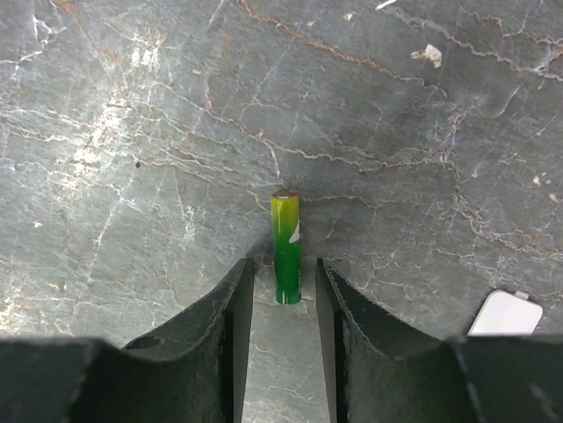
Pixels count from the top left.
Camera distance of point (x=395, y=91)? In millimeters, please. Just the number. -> 134
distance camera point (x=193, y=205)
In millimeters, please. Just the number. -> 144
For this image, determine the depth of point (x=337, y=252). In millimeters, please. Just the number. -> 152
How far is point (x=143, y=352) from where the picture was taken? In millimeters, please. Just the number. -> 64
